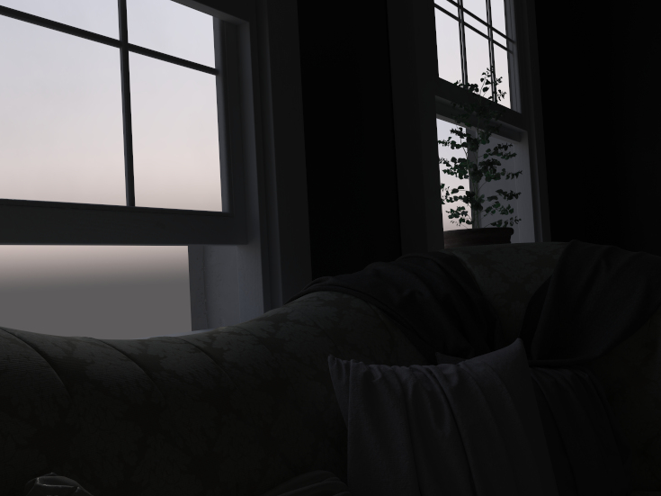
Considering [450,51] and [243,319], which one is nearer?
[243,319]

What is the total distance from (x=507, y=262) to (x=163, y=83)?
115 centimetres

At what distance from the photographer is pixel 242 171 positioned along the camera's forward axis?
259 cm

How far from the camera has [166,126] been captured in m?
2.35

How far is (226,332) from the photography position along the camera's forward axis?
69.8 inches

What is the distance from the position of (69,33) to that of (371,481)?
4.43 feet

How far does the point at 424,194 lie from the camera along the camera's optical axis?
11.6 ft

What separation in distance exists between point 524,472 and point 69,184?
1.30 meters

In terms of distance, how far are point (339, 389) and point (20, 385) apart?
2.36 feet

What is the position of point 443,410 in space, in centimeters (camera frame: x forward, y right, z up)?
(167, 24, -34)

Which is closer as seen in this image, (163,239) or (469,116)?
(163,239)

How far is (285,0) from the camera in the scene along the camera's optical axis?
272 centimetres

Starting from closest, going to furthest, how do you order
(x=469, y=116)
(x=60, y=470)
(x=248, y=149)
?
(x=60, y=470) → (x=248, y=149) → (x=469, y=116)

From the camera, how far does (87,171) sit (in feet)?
6.88

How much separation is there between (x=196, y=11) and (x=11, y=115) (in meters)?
0.79

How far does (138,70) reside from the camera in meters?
2.27

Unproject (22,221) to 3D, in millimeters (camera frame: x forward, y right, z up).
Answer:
(1893, -716, 61)

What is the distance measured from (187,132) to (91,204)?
46 centimetres

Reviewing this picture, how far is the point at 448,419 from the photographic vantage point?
1.64 m

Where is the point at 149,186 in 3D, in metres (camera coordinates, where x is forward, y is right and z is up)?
(2.28, -0.51, 0.17)

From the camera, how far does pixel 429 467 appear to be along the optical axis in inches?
62.7

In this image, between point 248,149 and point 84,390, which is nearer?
point 84,390

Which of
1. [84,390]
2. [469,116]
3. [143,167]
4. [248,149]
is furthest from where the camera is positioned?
[469,116]
